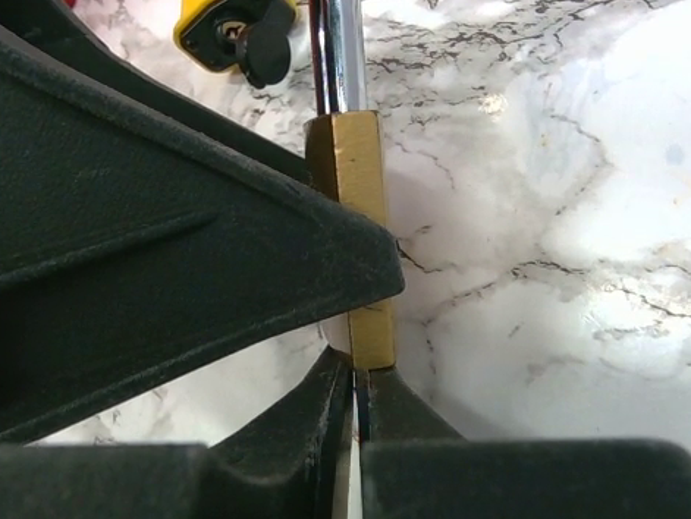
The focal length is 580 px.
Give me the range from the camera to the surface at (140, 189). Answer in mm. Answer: 93 millimeters
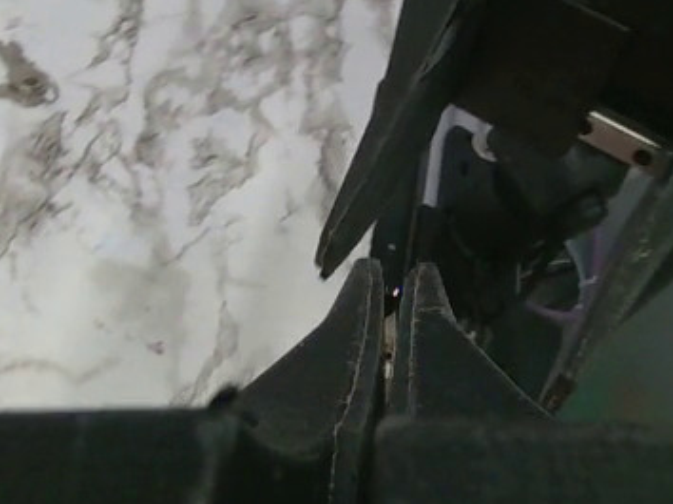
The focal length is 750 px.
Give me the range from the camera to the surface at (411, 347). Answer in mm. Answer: 101 millimeters
